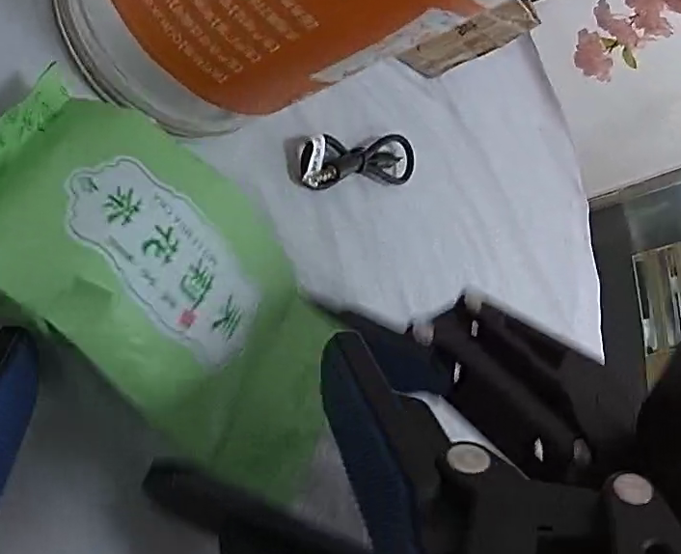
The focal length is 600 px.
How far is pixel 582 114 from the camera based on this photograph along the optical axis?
1330 mm

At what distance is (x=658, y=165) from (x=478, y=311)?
2.061 m

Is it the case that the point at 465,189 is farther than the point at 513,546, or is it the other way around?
the point at 465,189

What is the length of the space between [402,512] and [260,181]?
0.429 feet

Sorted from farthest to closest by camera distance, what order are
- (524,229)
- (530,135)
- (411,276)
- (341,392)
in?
(530,135) → (524,229) → (411,276) → (341,392)

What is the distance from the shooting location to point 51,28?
5.07 inches

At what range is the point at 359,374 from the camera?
0.105m

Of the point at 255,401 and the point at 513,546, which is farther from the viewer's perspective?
the point at 255,401

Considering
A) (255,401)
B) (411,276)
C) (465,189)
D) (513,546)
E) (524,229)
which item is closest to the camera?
(513,546)

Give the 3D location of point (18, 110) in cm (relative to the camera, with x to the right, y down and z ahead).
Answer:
(-6.4, -3.3, 10.2)

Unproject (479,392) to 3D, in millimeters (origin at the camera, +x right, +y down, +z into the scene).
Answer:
(42, 34, 168)

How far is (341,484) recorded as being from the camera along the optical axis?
194 millimetres

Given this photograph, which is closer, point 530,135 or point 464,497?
point 464,497

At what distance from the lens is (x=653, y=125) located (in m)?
1.482

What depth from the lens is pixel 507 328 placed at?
0.601ft

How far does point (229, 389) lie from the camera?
0.126 meters

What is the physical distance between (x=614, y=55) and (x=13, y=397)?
86.6cm

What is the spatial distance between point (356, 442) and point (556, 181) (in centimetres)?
49.8

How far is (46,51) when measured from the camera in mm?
127

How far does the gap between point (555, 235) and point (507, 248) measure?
136 millimetres

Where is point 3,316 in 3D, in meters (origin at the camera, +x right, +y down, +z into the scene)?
(-0.065, 0.010, 0.103)

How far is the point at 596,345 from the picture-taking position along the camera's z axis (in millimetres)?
581

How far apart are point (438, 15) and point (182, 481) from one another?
0.368 ft
